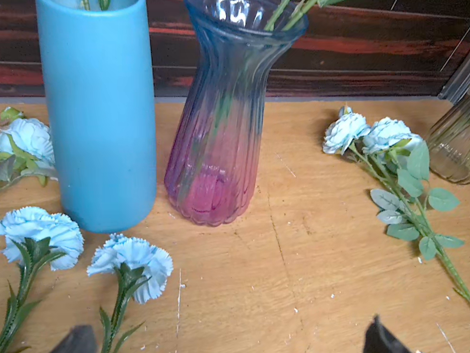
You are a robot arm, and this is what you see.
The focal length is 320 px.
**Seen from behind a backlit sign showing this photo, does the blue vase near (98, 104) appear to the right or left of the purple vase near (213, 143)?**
Right.

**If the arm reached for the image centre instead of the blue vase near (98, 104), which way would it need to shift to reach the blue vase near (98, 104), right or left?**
Left.

